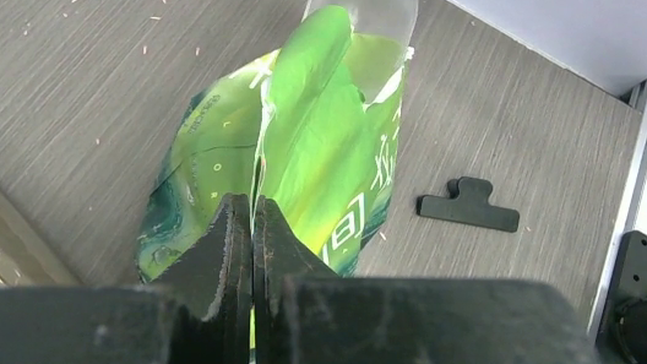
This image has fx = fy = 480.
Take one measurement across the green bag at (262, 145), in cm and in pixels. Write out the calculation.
Physical size: about 12.3 cm
Opposite edges: (176, 136), (394, 161)
Size in pixels = sqrt((394 - 176)^2 + (161 - 136)^2) = 219 px
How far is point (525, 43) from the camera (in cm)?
59.5
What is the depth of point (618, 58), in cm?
57.3
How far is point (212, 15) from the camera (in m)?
0.508
